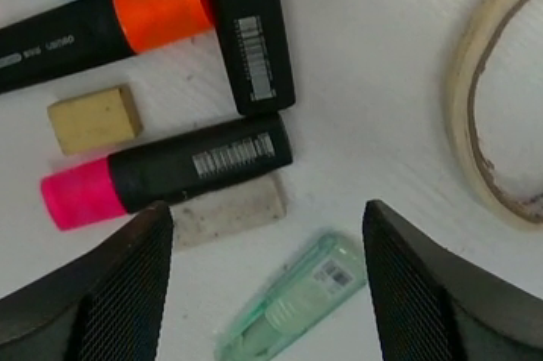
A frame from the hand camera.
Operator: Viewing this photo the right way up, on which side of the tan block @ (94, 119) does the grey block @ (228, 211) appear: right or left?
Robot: right
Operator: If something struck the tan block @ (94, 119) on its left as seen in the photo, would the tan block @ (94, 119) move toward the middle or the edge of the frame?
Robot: the middle
